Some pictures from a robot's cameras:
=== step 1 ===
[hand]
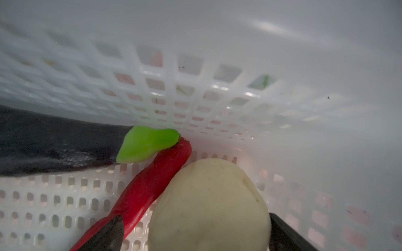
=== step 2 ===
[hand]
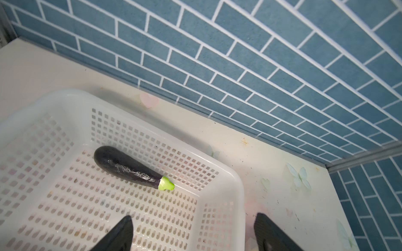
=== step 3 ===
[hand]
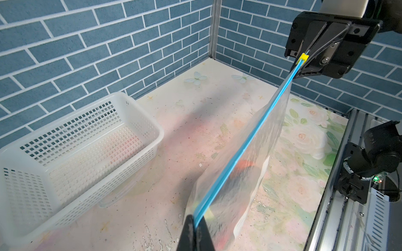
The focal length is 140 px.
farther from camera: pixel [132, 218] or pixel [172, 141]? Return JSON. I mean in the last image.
{"estimate": "pixel [172, 141]"}
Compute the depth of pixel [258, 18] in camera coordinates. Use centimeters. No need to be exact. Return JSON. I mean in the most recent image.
{"estimate_cm": 71}
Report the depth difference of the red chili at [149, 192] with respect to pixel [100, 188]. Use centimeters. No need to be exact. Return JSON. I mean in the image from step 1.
{"estimate_cm": -2}
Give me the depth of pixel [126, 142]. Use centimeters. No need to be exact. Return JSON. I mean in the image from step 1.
{"estimate_cm": 8}
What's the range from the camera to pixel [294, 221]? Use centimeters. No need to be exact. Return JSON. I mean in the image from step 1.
{"estimate_cm": 9}
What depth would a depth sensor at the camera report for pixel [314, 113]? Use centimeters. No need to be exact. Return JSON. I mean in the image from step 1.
{"estimate_cm": 6}
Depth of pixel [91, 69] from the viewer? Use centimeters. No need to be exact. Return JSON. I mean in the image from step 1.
{"estimate_cm": 5}
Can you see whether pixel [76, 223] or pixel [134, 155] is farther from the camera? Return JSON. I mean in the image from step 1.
{"estimate": "pixel [76, 223]"}
